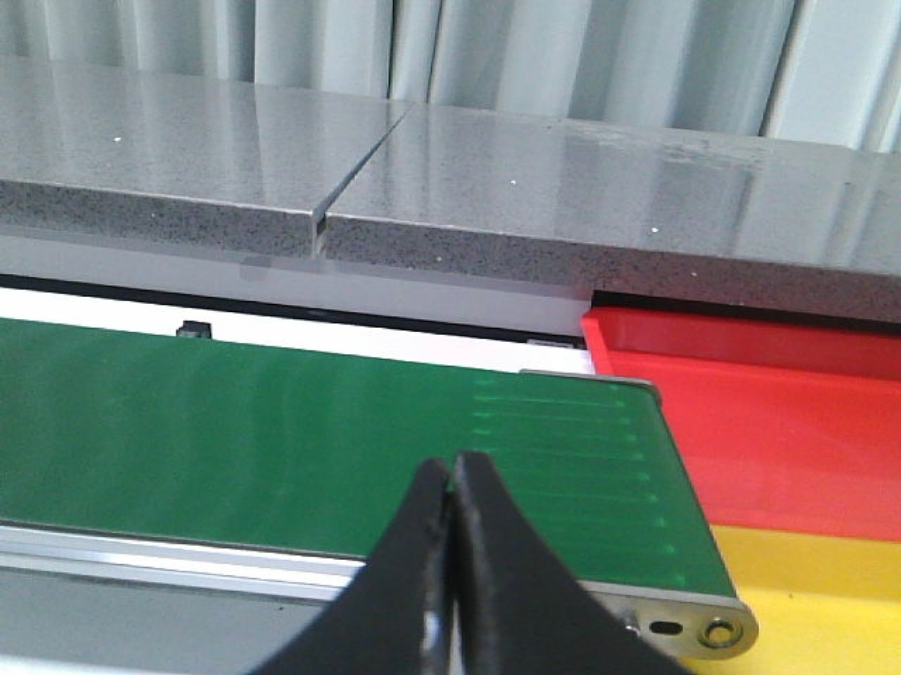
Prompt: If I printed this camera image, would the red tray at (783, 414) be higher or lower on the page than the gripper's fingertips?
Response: higher

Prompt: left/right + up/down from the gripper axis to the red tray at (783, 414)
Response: 9.4 inches right, 6.5 inches down

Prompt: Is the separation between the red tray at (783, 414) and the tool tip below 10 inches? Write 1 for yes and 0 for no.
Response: 0

